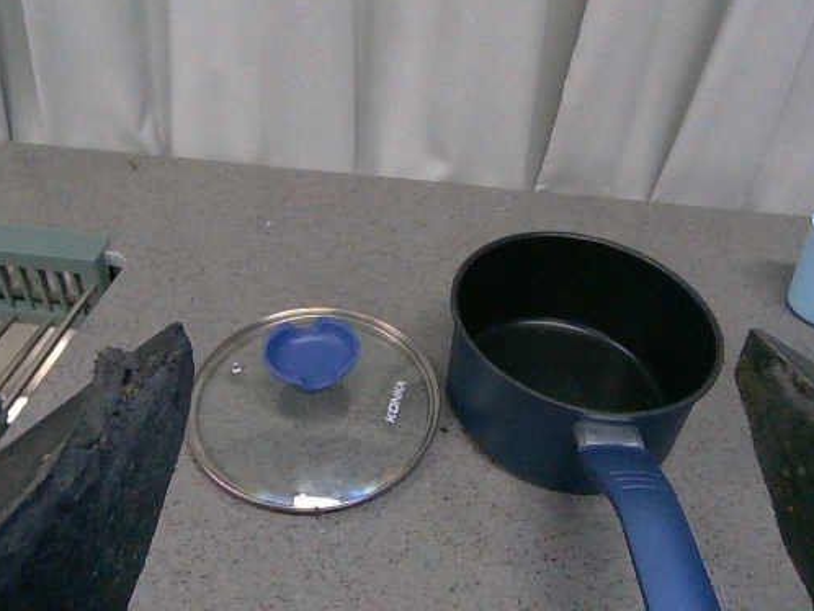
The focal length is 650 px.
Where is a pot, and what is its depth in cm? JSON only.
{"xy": [587, 350], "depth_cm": 50.3}
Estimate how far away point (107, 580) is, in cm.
7.7
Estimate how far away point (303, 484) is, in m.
0.40
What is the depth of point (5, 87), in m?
0.73
